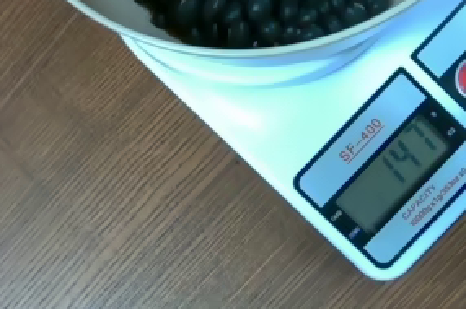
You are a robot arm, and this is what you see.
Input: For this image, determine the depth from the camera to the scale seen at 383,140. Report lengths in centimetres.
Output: Around 22.2 centimetres.
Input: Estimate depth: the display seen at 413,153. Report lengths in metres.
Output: Around 0.223 metres.
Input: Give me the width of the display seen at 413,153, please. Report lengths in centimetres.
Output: Around 2.2 centimetres.
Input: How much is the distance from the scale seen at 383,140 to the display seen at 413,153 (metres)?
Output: Around 0.014 metres.
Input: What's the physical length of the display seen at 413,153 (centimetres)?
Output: Around 5.1 centimetres.
